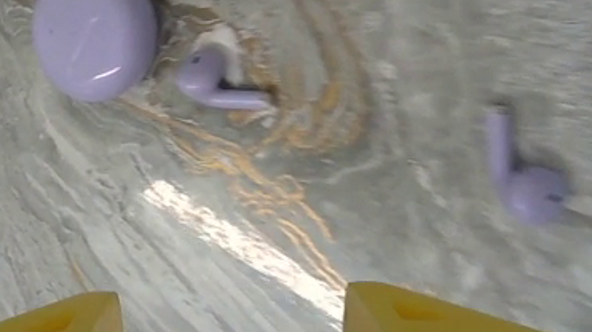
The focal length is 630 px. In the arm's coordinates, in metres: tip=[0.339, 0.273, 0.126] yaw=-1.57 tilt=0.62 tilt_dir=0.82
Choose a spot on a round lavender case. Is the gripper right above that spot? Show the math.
Round lavender case: at (96, 31)
Where the gripper would land: (395, 180)
Error right in the picture ≈ -0.095 m
Error up in the picture ≈ 0.048 m
Picture right, in the arm's axes = (cos(yaw), sin(yaw)) = (cos(-1.57), sin(-1.57)) = (0.001, -1.000)
Picture up, in the arm's axes = (-sin(yaw), cos(yaw)) = (1.000, 0.001)
Move = error right × picture right + error up × picture up = -0.095 × (0.001, -1.000) + 0.048 × (1.000, 0.001) = (0.048, 0.095) m
New position = tip + move = (0.339, 0.273) + (0.048, 0.095) = (0.387, 0.368) m
Length of the move = √(0.048² + 0.095²) = 0.106 m
Lined up (within 0.02 m)? 0.106 ≥ 0.02, so no
